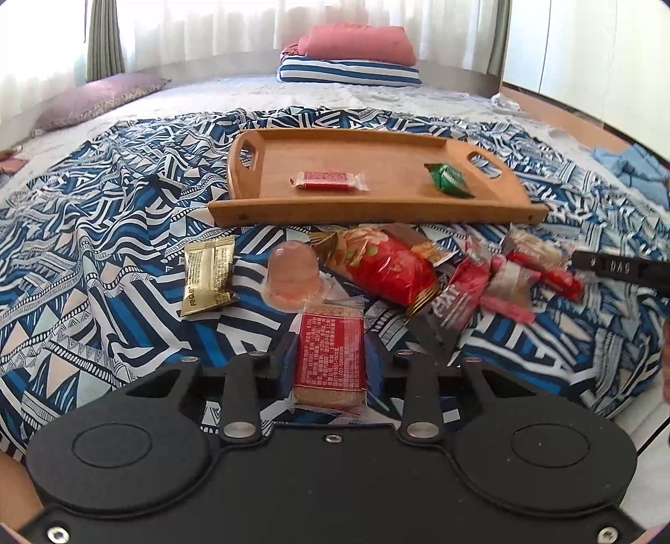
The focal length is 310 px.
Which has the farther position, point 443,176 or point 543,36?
point 543,36

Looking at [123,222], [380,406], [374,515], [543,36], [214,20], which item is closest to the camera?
[374,515]

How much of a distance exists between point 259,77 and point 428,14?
1.043 m

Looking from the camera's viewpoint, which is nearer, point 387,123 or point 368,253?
point 368,253

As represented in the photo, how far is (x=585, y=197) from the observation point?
0.402 meters

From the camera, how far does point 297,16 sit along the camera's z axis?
1289mm

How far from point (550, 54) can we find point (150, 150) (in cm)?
163.1

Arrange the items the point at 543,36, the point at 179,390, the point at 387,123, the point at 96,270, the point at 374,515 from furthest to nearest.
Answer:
the point at 543,36
the point at 387,123
the point at 96,270
the point at 179,390
the point at 374,515

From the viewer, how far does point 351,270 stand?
0.678 ft

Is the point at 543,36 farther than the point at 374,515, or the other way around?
the point at 543,36

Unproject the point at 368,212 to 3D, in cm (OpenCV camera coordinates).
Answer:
(3.3, -4.9, 29.0)

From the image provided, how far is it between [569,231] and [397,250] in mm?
297

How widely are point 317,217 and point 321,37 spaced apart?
1.334m

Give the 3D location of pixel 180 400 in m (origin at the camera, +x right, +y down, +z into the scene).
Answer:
(-0.039, 0.035, 0.067)

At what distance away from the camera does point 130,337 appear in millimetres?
166

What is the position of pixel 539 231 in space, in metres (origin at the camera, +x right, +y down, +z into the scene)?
(0.251, -0.040, 0.321)

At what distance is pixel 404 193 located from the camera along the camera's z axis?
0.345 meters

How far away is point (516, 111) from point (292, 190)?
1295 millimetres

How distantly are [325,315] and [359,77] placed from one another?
1.359 m

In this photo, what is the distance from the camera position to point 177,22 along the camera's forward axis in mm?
1164

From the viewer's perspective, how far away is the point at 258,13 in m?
1.240

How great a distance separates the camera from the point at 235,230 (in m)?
0.270

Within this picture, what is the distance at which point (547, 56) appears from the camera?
0.971 m
